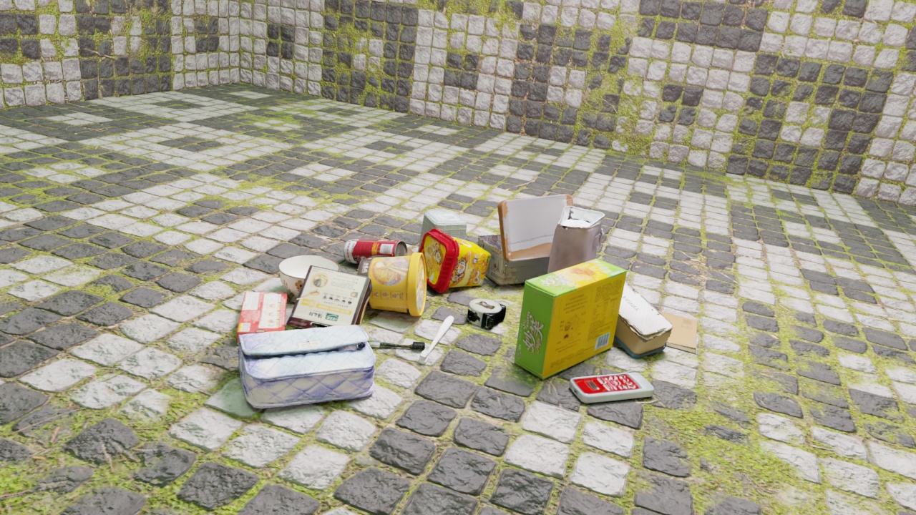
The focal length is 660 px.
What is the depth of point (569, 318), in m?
1.097
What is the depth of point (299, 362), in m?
0.938
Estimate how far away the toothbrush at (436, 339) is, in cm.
115.5
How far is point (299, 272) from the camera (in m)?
1.220
